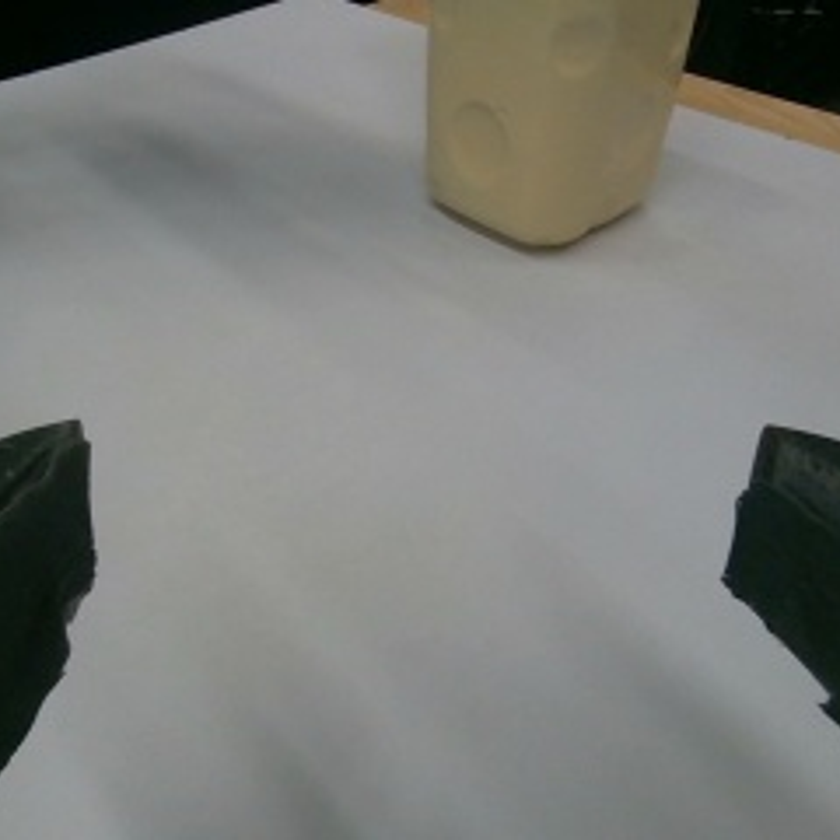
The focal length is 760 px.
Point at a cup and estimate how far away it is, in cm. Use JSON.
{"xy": [554, 113], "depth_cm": 27.5}
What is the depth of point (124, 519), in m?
0.228
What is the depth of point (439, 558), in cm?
21.1
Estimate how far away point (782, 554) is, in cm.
8.0
